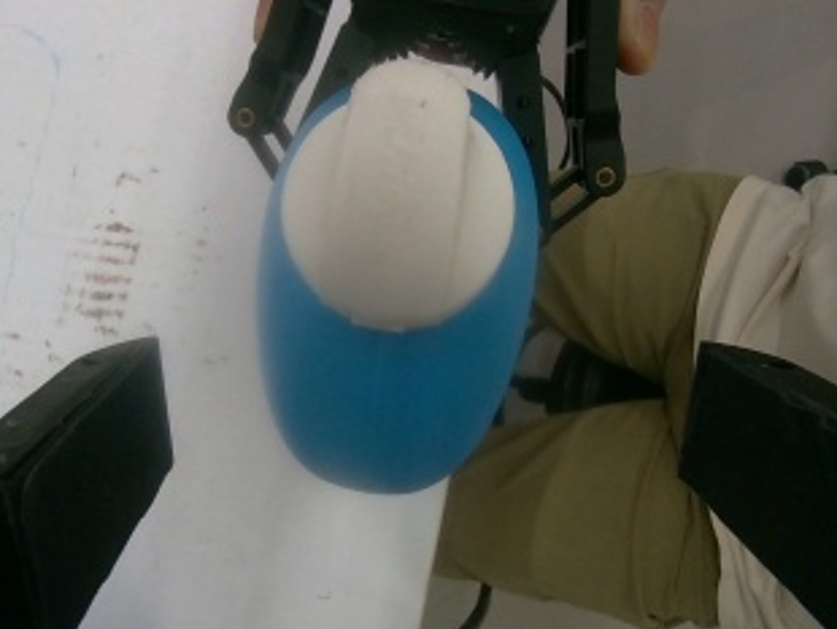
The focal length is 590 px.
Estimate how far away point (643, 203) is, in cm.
50.2
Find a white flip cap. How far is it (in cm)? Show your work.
Pixel: (398, 201)
Opposite edges: (318, 293), (477, 124)
Size in pixels = sqrt((477 - 318)^2 + (293 - 124)^2) = 232 px
Real size: about 3.2 cm
Distance from the camera = focal length * real size / size in pixels = 590 * 3.2 / 232 = 8.1 cm
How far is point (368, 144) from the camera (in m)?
0.077
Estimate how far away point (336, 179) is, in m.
0.081
